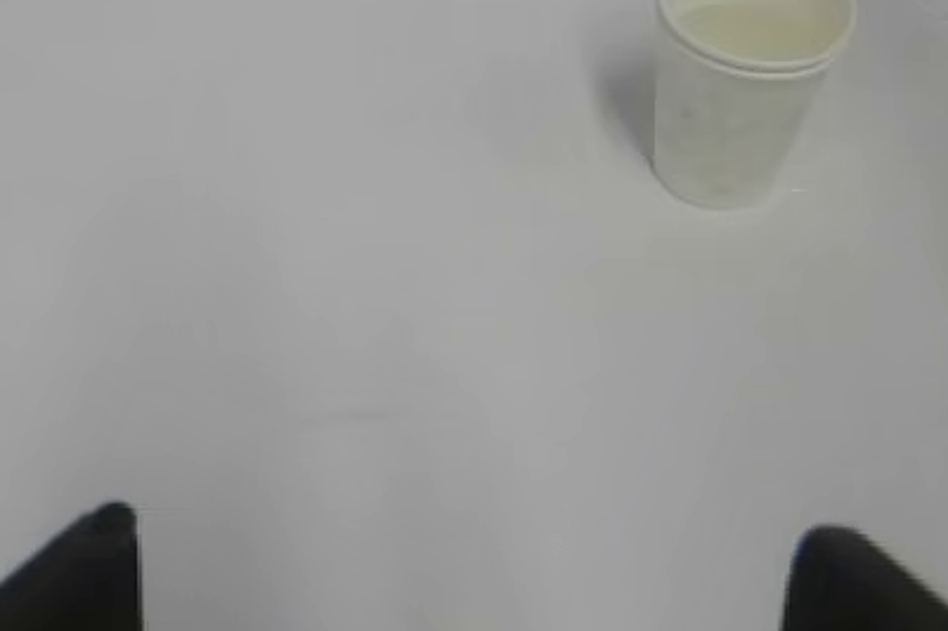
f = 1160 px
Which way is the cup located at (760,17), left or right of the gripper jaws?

right

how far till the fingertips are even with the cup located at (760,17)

about 344 mm

